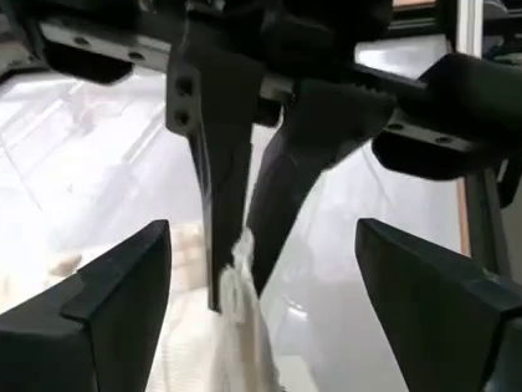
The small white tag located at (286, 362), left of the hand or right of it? right
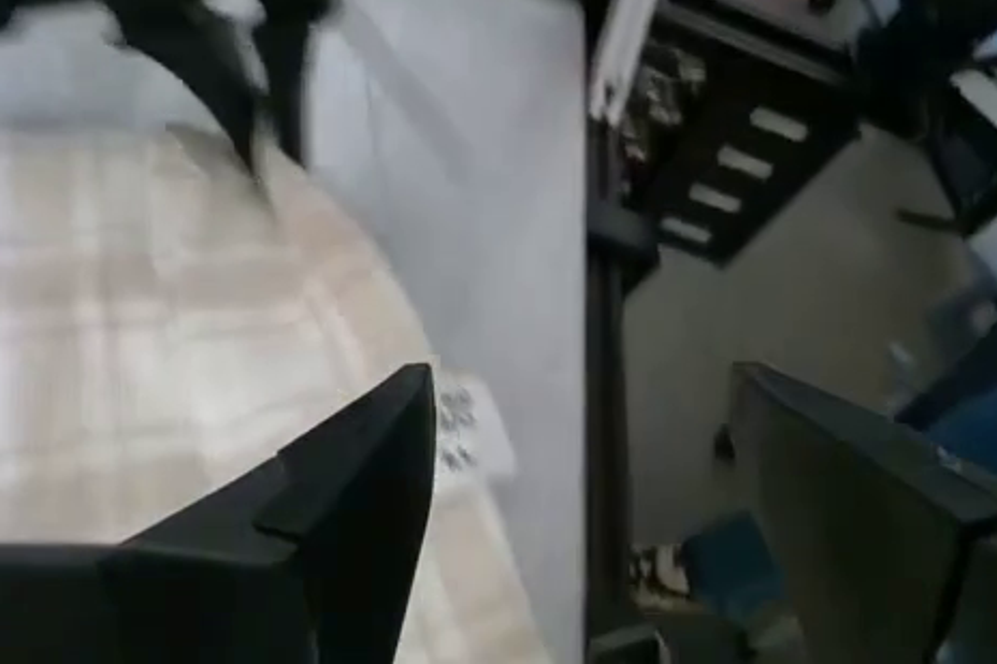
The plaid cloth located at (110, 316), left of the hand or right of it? left
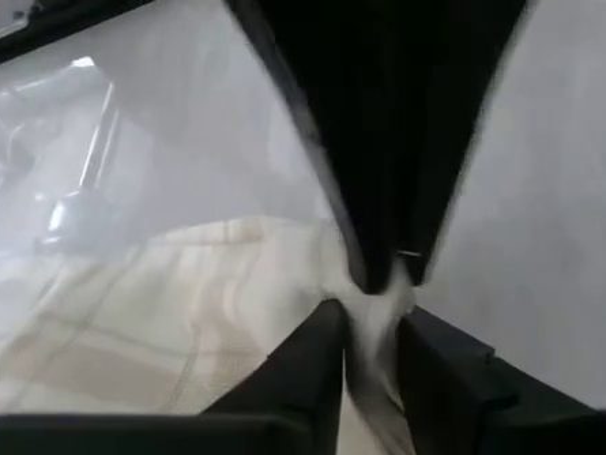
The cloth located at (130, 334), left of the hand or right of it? left
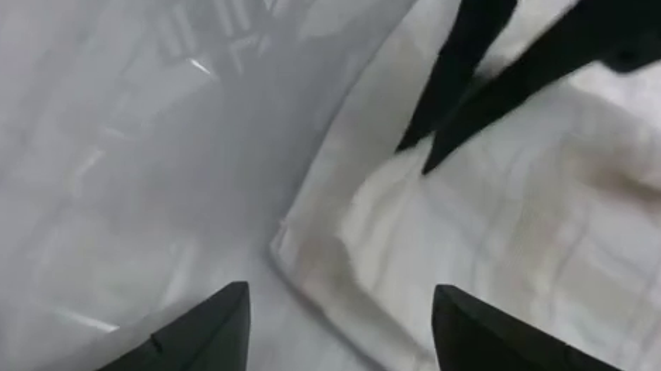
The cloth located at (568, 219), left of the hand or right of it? right
